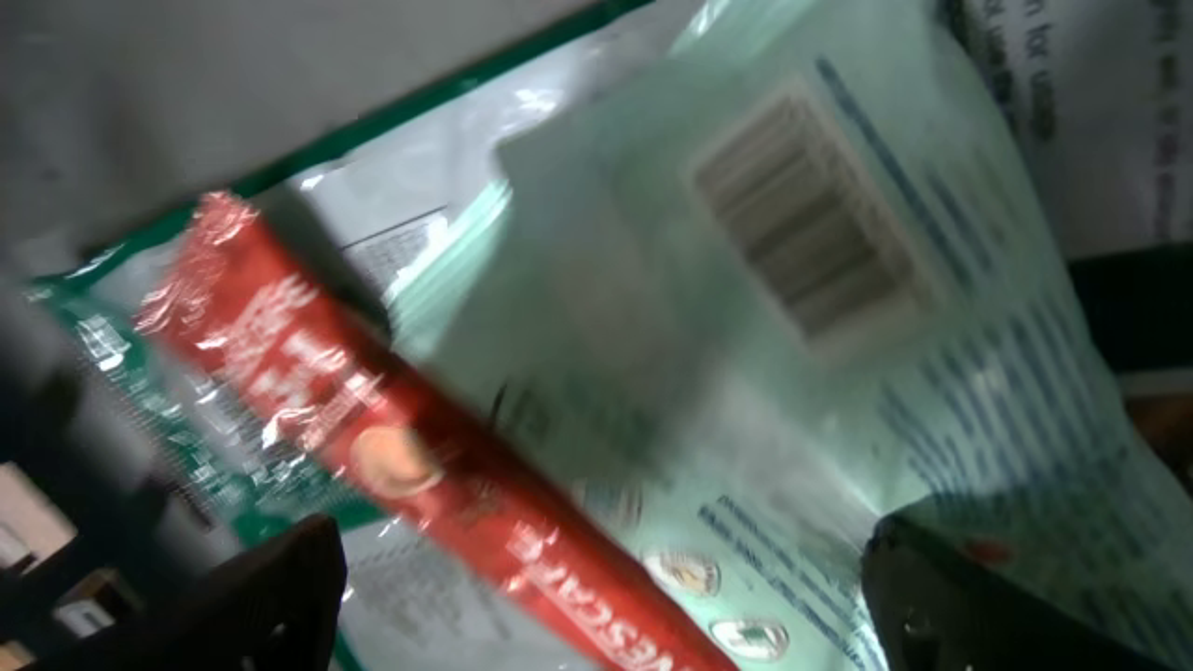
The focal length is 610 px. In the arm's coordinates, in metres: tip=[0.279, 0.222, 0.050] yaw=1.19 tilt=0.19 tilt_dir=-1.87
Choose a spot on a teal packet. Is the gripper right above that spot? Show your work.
Teal packet: at (880, 360)
Going straight down, the gripper lands at: (603, 516)
Offset right in the image ≈ 0.039 m
Offset up in the image ≈ 0.032 m
Image right, in the arm's axes = (cos(yaw), sin(yaw)) = (cos(1.19), sin(1.19)) = (0.372, 0.928)
Image up, in the arm's axes = (-sin(yaw), cos(yaw)) = (-0.928, 0.372)
Move = offset right * image right + offset up * image up = 0.039 * (0.372, 0.928) + 0.032 * (-0.928, 0.372) = (-0.015, 0.048) m
Target = tip + move = (0.279, 0.222) + (-0.015, 0.048) = (0.264, 0.270) m
Distance to move = sqrt((-0.015)^2 + 0.048^2) = 0.050 m
Lined up (within 0.02 m)? 0.050 >= 0.02, so no
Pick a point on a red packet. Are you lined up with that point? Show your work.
Red packet: at (271, 314)
Going straight down, the gripper lands at: (603, 516)
Offset right in the image ≈ -0.061 m
Offset up in the image ≈ 0.028 m
Image right, in the arm's axes = (cos(yaw), sin(yaw)) = (cos(1.19), sin(1.19)) = (0.372, 0.928)
Image up, in the arm's axes = (-sin(yaw), cos(yaw)) = (-0.928, 0.372)
Move = offset right * image right + offset up * image up = -0.061 * (0.372, 0.928) + 0.028 * (-0.928, 0.372) = (-0.049, -0.046) m
Target = tip + move = (0.279, 0.222) + (-0.049, -0.046) = (0.230, 0.176) m
Distance to move = sqrt((-0.049)^2 + (-0.046)^2) = 0.067 m
Lined up (within 0.02 m)? 0.067 >= 0.02, so no
